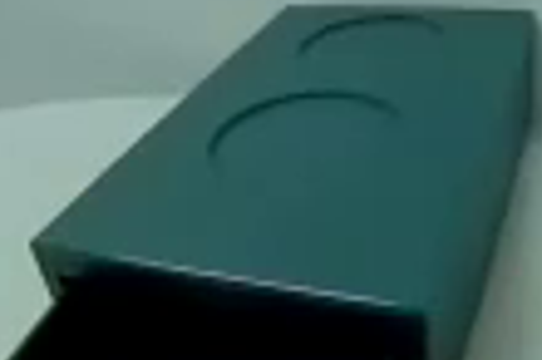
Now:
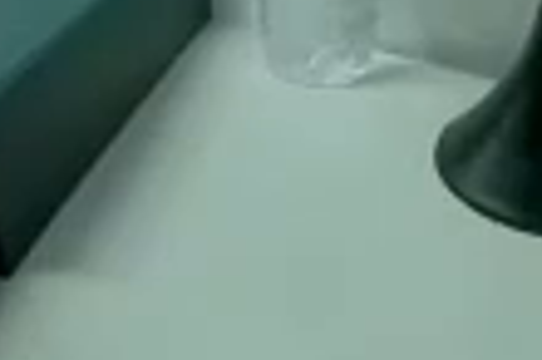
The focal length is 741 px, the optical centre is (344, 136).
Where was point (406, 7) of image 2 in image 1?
out of view
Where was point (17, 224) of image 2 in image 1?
out of view
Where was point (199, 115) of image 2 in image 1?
out of view
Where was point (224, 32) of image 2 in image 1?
out of view
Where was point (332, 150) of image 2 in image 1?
out of view
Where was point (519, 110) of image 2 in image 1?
out of view
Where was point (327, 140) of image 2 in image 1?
out of view
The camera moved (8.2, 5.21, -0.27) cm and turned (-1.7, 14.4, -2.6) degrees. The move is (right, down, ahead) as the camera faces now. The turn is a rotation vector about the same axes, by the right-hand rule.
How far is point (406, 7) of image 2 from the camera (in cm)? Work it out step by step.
In image 1: out of view, so can't triangulate
Depth ~ 39.8 cm
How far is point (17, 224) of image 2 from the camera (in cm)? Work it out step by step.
In image 1: out of view, so can't triangulate
Depth ~ 25.1 cm
